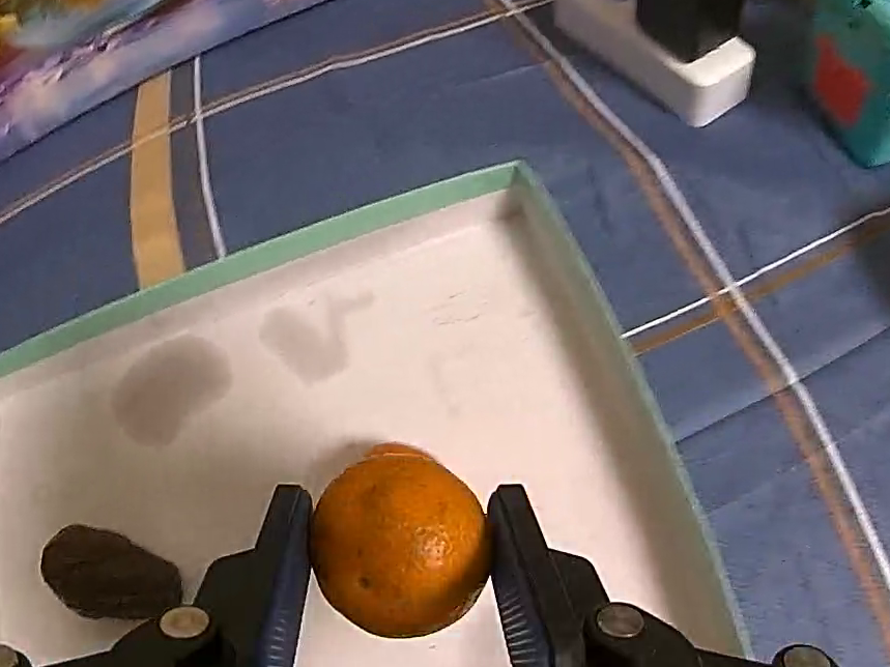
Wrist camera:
If someone looked at this image through the back of the sheet, on which side of the wrinkled dark fruit at [98, 575] would they see the orange at [398, 537], right or left? Left.
An arrow in the image starts at the wrinkled dark fruit at [98, 575] and ends at the orange at [398, 537]. Ignoring vertical movement, which way does it point, left or right? Right.
Dragging both straight at the camera, does the orange at [398, 537] reach it before the wrinkled dark fruit at [98, 575]? Yes.
